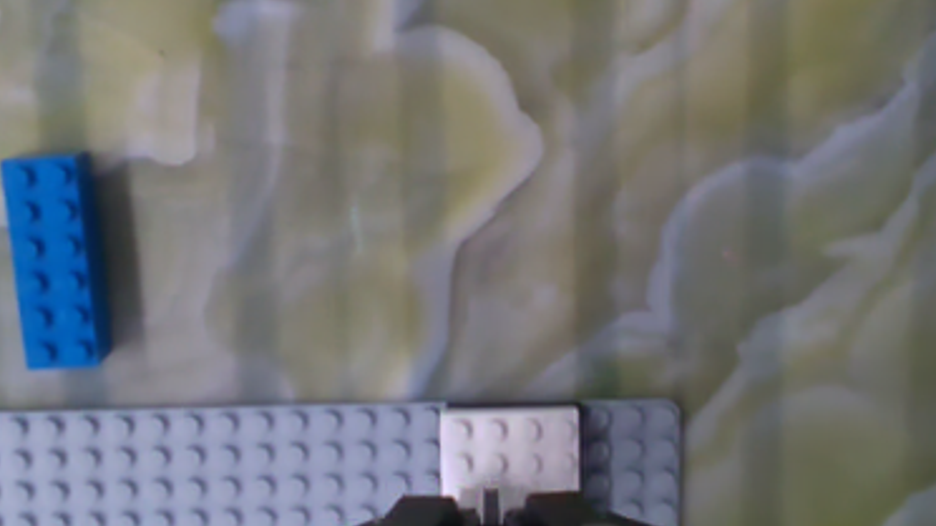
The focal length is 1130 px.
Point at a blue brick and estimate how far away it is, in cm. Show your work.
Location: (61, 290)
Edge pixels: (44, 157), (70, 365)
Size in pixels = √((70 − 44)² + (365 − 157)²) = 210 px
Physical size ≈ 4.6 cm
Distance = focal length × physical size / size in pixels = 1130 × 4.6 / 210 = 24.8 cm
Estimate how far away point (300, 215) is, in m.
0.260
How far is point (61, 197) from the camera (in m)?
0.247
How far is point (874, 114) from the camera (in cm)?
26.1
